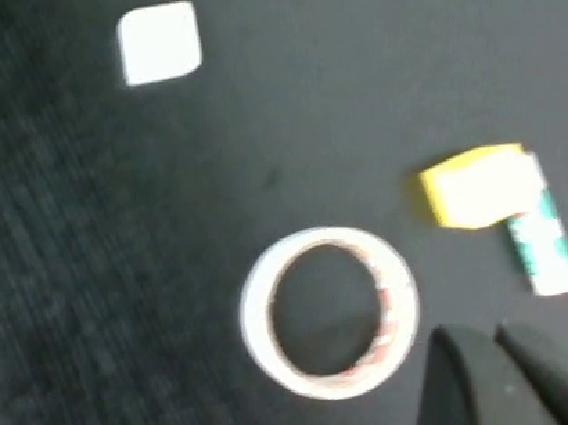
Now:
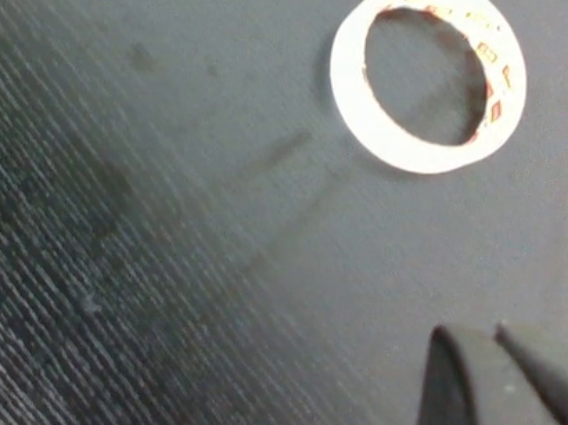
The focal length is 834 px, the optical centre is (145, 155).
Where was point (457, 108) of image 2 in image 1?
[346, 341]
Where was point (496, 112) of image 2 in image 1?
[376, 355]
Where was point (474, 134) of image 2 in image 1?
[352, 368]
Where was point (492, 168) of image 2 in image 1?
[362, 400]
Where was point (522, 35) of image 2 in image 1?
[428, 290]
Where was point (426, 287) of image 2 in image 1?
out of view
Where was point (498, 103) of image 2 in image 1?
[380, 352]
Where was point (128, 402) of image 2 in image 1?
out of view
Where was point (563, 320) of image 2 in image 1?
out of view
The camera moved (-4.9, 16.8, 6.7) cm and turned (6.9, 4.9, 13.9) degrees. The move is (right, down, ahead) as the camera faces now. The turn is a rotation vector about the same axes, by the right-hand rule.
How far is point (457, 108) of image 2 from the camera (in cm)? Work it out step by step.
Match in image 1: (346, 341)
Lens distortion: small
With the camera's turn undone = (346, 341) rotated by (-6.9, -4.9, -13.9) degrees = (329, 398)
Disparity in y = 398 - 108 = 290 px
Pixels from centre = 398 - 155 = 243 px
Depth = (focal length · move down - pixels from centre · move ahead) / disparity = (834 · 16.8 - 243 · 6.7) / 290 = (14011.2 - 1628.1) / 290 = 12383.1 / 290 = 42.7 cm
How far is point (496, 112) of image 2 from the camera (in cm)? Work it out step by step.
Match in image 1: (376, 355)
Lens distortion: small
With the camera's turn undone = (376, 355) rotated by (-6.9, -4.9, -13.9) degrees = (361, 404)
Disparity in y = 404 - 112 = 292 px
Pixels from centre = 404 - 155 = 249 px
Depth = (focal length · move down - pixels from centre · move ahead) / disparity = (834 · 16.8 - 249 · 6.7) / 292 = (14011.2 - 1668.3) / 292 = 12342.9 / 292 = 42.3 cm
